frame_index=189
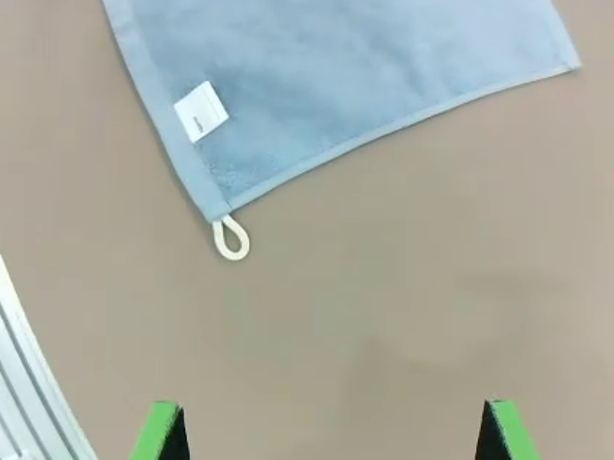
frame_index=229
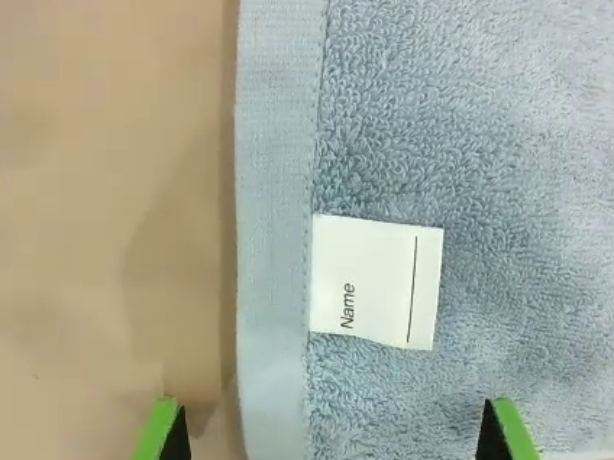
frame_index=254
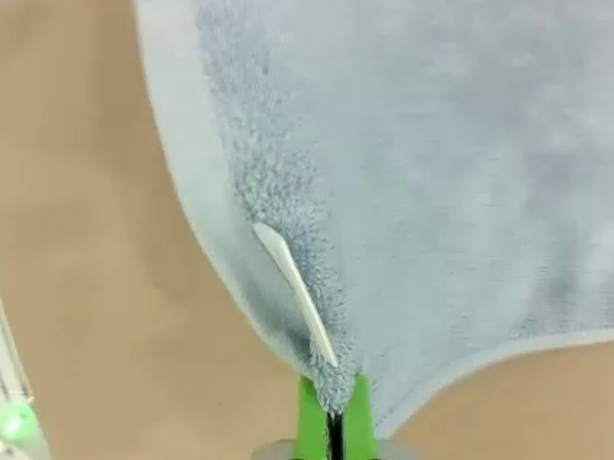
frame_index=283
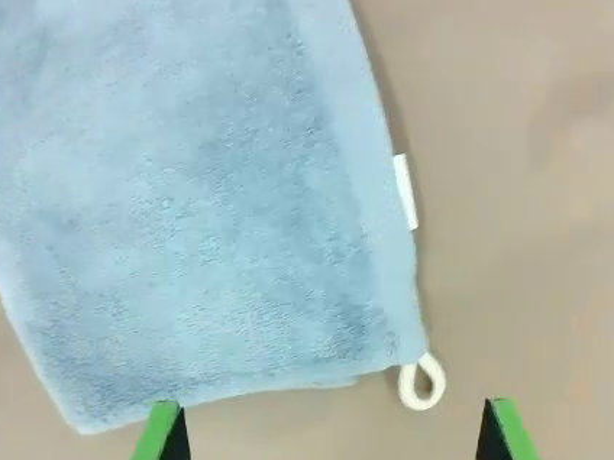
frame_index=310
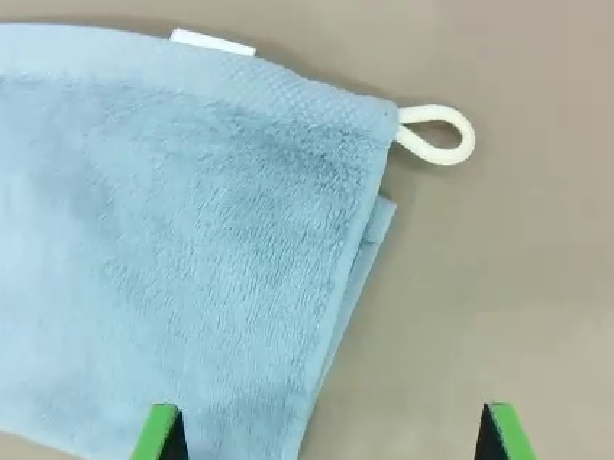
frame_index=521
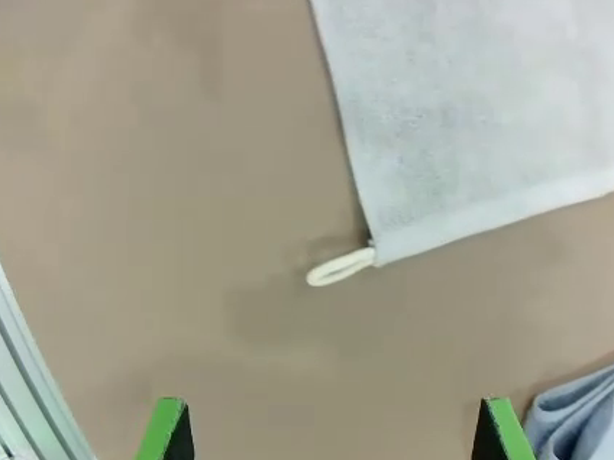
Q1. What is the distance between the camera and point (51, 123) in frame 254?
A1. 22.5 centimeters

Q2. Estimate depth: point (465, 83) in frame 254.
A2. 19.6 centimeters

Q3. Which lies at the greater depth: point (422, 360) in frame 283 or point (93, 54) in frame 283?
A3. Point (422, 360) in frame 283

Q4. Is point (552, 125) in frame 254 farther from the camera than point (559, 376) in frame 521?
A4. No

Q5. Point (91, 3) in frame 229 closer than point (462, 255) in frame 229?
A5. Yes

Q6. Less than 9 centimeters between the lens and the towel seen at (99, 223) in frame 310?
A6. No

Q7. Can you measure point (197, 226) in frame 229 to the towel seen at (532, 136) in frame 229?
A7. 8.6 centimeters

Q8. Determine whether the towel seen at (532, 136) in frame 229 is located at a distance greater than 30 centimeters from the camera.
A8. No

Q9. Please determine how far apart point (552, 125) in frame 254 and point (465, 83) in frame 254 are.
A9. 3.9 centimeters

